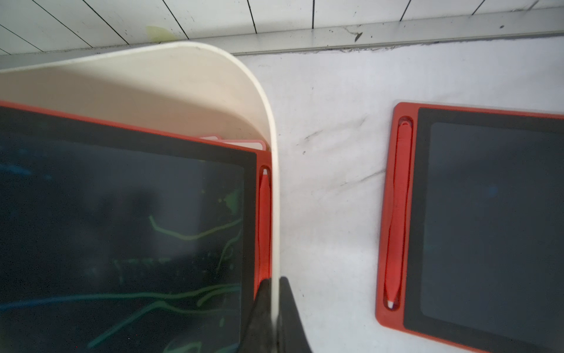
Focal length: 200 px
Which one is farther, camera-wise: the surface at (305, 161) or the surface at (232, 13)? surface at (232, 13)
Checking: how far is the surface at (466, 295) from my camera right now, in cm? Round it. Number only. 12
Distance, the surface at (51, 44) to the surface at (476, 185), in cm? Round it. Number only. 44
